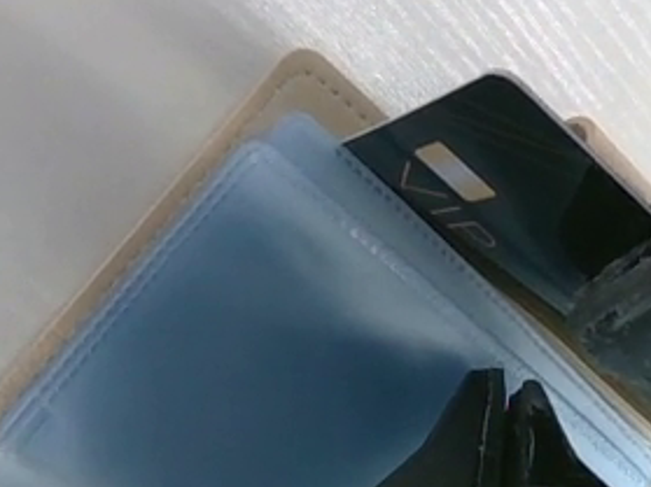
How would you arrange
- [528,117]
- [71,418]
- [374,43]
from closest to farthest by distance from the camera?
[528,117] → [71,418] → [374,43]

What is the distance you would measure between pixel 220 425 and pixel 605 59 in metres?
0.097

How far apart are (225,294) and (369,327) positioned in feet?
0.076

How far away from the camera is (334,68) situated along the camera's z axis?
0.152 m

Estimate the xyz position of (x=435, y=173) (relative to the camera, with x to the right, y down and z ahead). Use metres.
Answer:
(0.016, -0.010, 0.129)

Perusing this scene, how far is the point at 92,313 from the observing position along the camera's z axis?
5.44 inches

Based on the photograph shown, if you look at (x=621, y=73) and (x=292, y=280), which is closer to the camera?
(x=292, y=280)

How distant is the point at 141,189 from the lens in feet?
0.467

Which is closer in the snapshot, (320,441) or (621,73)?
(320,441)

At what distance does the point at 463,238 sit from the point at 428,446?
4.3 cm

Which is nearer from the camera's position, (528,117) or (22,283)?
(528,117)

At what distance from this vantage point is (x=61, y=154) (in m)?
0.139

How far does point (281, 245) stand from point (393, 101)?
33 millimetres

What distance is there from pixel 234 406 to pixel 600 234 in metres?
0.061

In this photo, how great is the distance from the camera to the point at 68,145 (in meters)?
0.140

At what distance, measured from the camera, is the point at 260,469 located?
0.140 metres

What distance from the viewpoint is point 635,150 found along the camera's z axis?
0.170m

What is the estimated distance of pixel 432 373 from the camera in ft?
0.487

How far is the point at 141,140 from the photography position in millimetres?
143

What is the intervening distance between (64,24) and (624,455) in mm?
117

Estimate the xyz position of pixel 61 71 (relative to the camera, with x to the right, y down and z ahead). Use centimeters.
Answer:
(-3.7, -2.4, 14.0)

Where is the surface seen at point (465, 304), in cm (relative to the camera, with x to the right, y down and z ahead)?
(2.3, 1.0, 15.0)

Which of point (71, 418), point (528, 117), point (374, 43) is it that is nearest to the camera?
point (528, 117)
